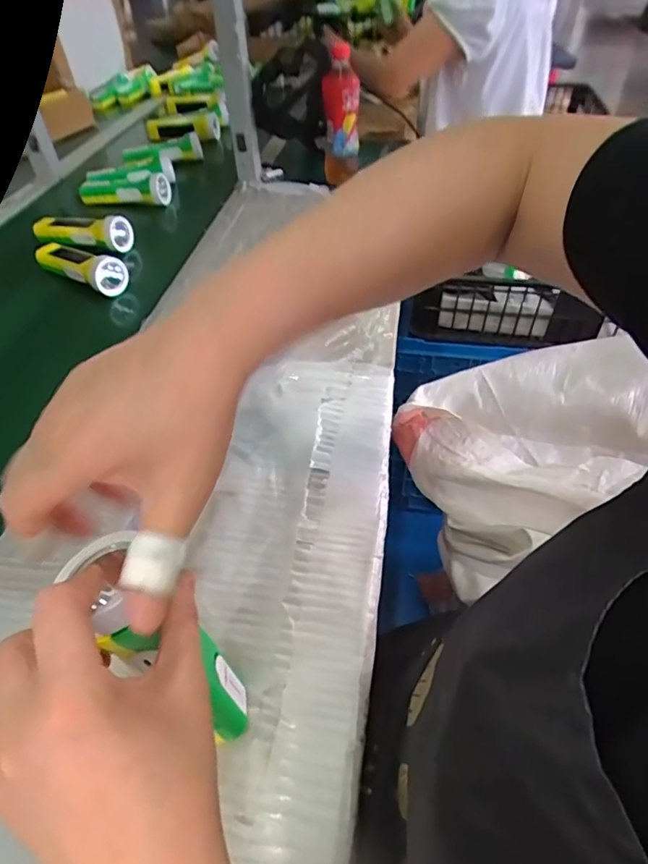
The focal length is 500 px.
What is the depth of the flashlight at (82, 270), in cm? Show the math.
Edge pixels: (39, 246), (128, 285)
Real span ~ 14.6 cm
Span in pixels = sqrt((128 - 39)**2 + (285 - 246)**2) = 97 px
Distance from the camera = focal length * real span / span in pixels = 500 * 14.6 / 97 = 75.3 cm
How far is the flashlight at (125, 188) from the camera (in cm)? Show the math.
Edge pixels: (79, 188), (171, 189)
Real span ~ 17.3 cm
Span in pixels = sqrt((171 - 79)**2 + (189 - 188)**2) = 92 px
Distance from the camera = focal length * real span / span in pixels = 500 * 17.3 / 92 = 94.0 cm
